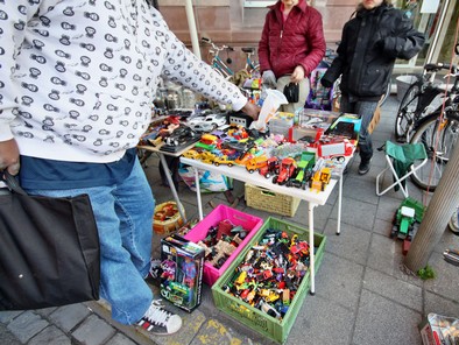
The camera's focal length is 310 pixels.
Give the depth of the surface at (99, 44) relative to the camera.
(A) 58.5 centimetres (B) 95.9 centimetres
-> (B) 95.9 centimetres
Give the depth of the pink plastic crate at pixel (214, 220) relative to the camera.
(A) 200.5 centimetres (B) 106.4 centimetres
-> (A) 200.5 centimetres
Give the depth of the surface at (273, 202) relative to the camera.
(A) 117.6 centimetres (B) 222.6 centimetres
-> (B) 222.6 centimetres
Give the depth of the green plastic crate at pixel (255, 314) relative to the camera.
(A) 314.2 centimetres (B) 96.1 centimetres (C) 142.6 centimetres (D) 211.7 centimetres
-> (C) 142.6 centimetres
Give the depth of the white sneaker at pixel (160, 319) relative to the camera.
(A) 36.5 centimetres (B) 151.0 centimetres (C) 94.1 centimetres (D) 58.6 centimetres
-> (B) 151.0 centimetres
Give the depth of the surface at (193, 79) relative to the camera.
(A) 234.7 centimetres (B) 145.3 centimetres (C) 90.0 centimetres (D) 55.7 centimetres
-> (B) 145.3 centimetres
